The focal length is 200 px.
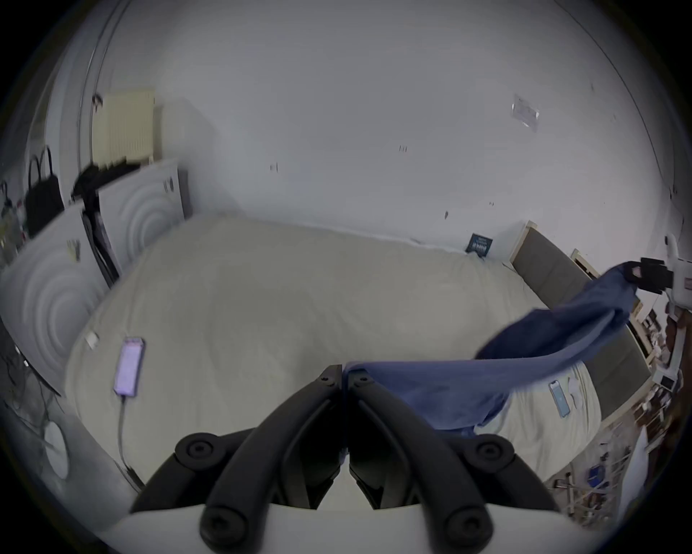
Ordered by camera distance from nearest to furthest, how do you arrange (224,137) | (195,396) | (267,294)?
(195,396), (267,294), (224,137)

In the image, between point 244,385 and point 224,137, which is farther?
point 224,137

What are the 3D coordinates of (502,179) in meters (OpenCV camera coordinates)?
(0.910, -0.571, 0.873)

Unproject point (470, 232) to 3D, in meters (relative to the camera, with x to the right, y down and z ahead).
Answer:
(0.763, -0.277, 1.090)

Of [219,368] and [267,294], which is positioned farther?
[267,294]

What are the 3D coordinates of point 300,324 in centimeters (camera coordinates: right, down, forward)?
(-12.4, 12.5, 53.3)

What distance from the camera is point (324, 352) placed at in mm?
478

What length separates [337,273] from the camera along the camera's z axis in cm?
74.5

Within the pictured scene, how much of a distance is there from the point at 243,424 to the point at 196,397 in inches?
5.02

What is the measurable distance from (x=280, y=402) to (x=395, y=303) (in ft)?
1.473

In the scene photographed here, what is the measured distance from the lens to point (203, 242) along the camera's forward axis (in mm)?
803

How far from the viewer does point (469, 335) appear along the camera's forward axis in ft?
1.867

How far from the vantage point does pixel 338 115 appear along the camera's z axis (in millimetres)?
780

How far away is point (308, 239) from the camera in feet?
3.059

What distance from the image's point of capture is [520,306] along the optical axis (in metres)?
0.716

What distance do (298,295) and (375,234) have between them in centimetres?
67.4

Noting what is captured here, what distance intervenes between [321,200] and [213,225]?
61.1 centimetres

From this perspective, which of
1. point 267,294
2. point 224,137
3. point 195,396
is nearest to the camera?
point 195,396

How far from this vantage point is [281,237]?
0.922 m

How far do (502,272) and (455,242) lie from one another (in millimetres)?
346

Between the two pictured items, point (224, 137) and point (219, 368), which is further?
point (224, 137)

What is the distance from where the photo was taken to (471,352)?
0.519m

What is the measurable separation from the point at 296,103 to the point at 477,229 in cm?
122.9
